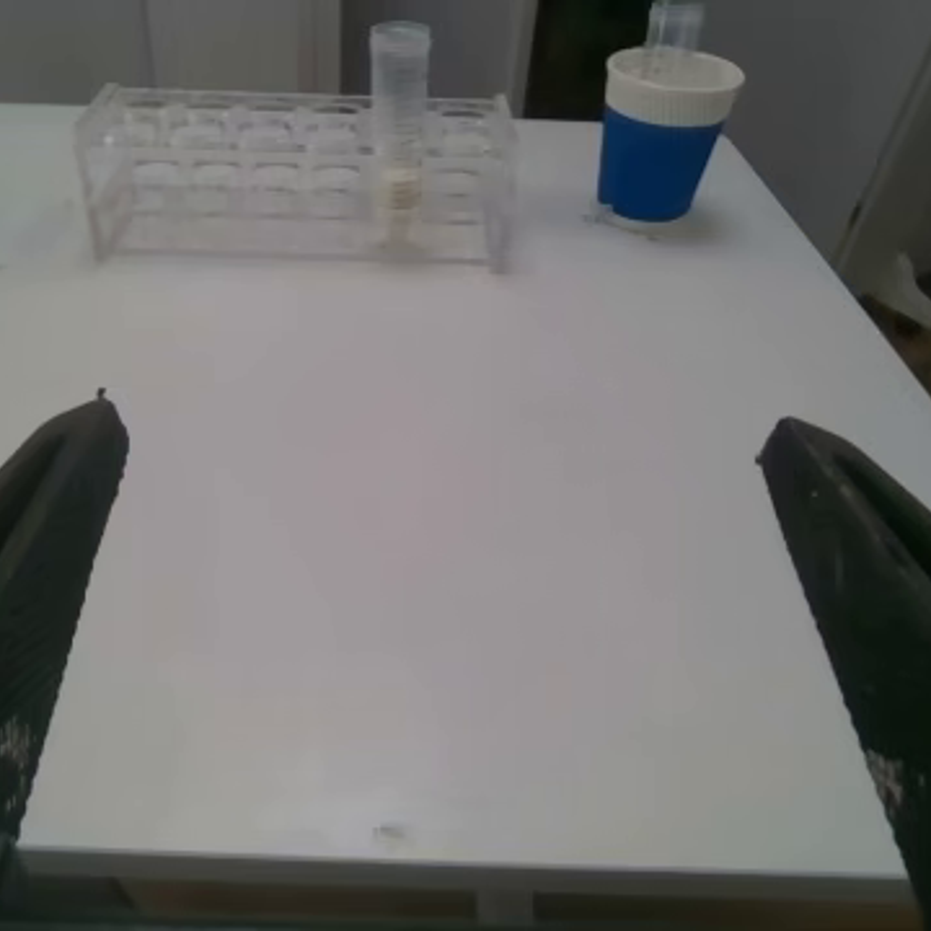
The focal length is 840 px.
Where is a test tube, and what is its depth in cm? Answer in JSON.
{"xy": [394, 146], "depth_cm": 45.3}
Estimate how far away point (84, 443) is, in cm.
10.8
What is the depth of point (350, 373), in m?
0.405
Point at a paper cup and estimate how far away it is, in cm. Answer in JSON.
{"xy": [671, 107], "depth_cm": 47.0}
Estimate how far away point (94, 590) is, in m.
0.304
